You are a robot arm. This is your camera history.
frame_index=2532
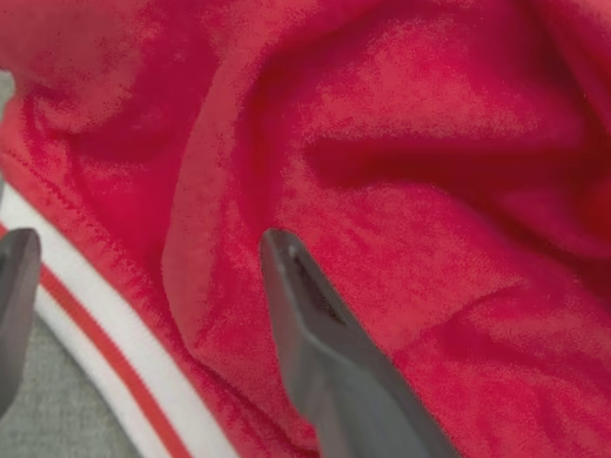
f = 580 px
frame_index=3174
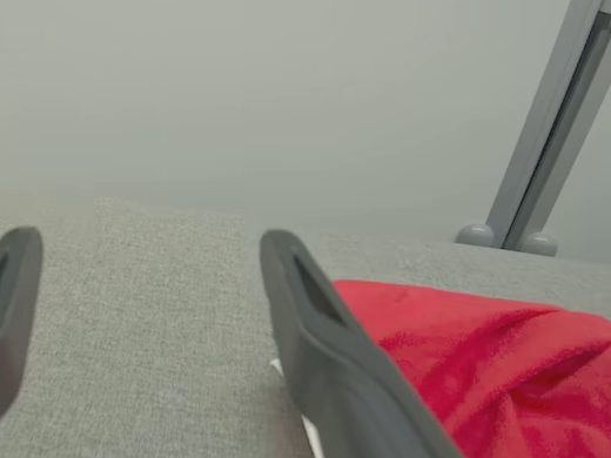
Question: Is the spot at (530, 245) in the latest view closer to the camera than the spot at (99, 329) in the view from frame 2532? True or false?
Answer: false

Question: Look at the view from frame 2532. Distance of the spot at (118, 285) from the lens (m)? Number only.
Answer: 0.119

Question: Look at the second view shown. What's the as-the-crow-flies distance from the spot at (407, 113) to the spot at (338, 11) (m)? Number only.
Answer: 0.136

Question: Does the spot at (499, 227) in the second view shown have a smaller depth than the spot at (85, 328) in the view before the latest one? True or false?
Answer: false

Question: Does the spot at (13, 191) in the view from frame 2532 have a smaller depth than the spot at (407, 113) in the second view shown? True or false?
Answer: true

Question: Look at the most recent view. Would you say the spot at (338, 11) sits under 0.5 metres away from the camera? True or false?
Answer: false

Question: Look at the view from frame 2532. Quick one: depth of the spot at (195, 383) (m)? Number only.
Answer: 0.111

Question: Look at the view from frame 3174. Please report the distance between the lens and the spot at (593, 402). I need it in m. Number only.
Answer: 0.241

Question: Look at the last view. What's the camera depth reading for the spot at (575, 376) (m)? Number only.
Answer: 0.247

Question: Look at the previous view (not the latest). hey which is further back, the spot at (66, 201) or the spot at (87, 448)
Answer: spot at (66, 201)

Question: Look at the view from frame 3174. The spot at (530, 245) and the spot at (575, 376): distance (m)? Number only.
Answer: 0.531

